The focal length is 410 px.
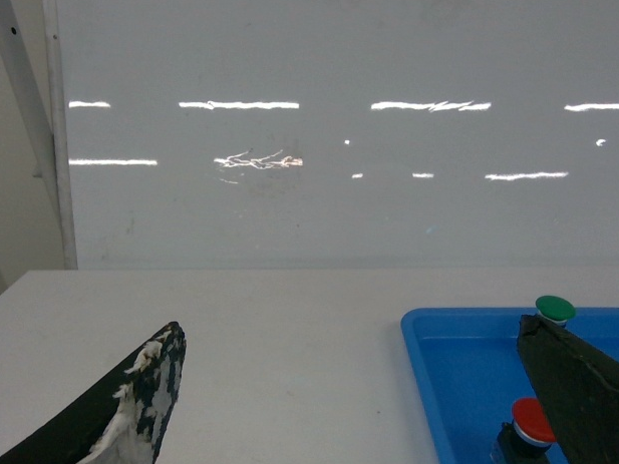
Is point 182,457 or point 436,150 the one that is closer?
point 182,457

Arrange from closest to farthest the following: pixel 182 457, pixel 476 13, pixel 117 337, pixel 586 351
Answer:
pixel 586 351, pixel 182 457, pixel 117 337, pixel 476 13

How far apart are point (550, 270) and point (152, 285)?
2.028 feet

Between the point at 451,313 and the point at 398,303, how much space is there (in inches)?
3.47

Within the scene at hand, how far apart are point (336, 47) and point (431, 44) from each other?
0.139 meters

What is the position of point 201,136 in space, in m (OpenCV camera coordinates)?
(-0.163, -0.143, 0.620)

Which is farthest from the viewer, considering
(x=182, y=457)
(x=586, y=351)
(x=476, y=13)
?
(x=476, y=13)

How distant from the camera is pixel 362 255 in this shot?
2.177ft

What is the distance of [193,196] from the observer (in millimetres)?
641

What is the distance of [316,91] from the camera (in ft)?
1.991

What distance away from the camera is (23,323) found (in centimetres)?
53.0

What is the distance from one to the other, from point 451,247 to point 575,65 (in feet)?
1.077

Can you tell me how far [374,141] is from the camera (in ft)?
2.052

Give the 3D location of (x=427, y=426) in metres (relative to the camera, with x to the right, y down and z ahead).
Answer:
(0.115, 0.190, 0.385)

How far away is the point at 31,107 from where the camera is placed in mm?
599

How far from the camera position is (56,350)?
0.484 meters

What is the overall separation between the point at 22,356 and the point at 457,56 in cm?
69.6

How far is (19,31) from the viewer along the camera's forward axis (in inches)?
22.92

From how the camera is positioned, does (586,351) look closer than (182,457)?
Yes

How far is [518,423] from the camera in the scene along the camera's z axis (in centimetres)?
30.1

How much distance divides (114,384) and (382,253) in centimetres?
60.8

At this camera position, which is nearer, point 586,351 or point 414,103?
point 586,351

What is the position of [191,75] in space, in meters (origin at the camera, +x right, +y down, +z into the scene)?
(-0.172, -0.227, 0.599)
